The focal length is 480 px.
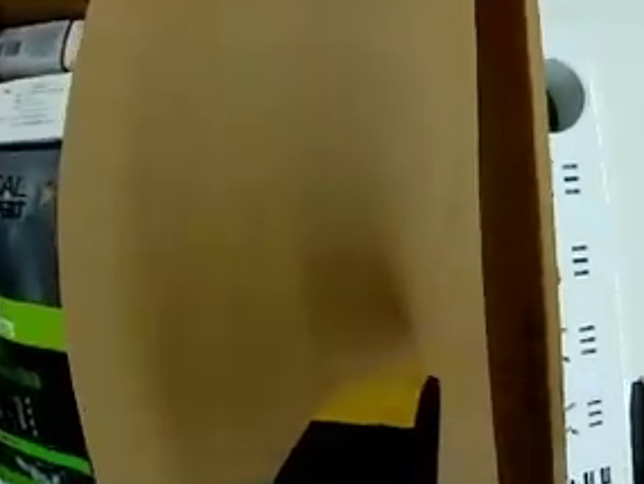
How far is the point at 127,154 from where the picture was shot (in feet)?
0.502

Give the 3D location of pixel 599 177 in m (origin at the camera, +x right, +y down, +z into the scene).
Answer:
(0.139, -0.031, 0.208)

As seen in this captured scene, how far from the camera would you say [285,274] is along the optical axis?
151mm

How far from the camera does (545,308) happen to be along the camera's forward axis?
11.2 cm

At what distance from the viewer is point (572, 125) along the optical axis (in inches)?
8.29

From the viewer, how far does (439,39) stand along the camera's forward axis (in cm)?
14.7

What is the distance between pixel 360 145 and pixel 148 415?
0.393ft

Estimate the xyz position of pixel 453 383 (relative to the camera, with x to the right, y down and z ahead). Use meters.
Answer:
(0.040, 0.048, 0.150)

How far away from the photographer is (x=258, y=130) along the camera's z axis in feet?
0.494

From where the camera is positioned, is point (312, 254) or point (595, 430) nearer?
point (312, 254)

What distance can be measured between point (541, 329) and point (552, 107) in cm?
14.7

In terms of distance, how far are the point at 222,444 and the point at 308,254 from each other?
0.073m

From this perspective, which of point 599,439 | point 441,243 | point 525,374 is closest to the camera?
point 525,374

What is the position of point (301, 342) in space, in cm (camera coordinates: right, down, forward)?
(-0.8, 3.2, 15.1)

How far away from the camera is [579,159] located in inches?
8.27

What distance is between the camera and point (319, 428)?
94 mm

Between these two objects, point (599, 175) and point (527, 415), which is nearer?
point (527, 415)

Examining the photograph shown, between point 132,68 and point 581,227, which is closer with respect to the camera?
point 132,68

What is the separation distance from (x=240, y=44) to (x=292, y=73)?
0.071 ft

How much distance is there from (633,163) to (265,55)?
0.191 metres

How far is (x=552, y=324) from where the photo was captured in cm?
11.2

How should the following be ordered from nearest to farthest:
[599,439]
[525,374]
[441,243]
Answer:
[525,374], [441,243], [599,439]

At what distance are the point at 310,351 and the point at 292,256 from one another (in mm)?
30
